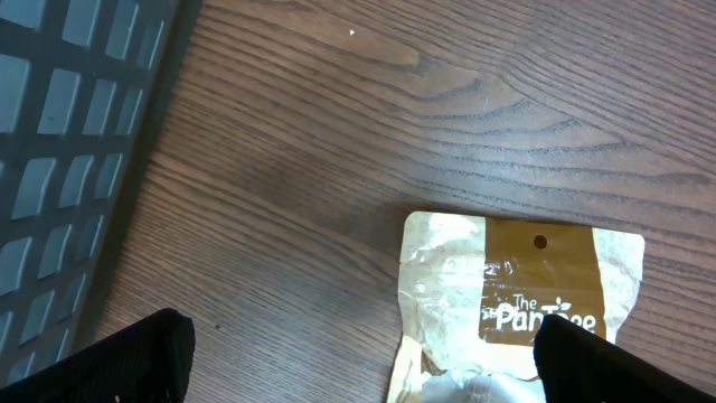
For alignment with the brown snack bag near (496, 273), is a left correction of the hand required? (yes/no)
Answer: No.
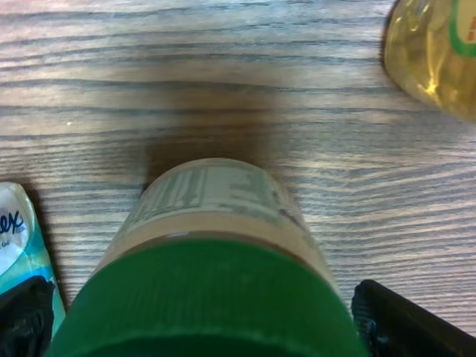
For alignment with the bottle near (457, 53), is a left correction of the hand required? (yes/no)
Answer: No.
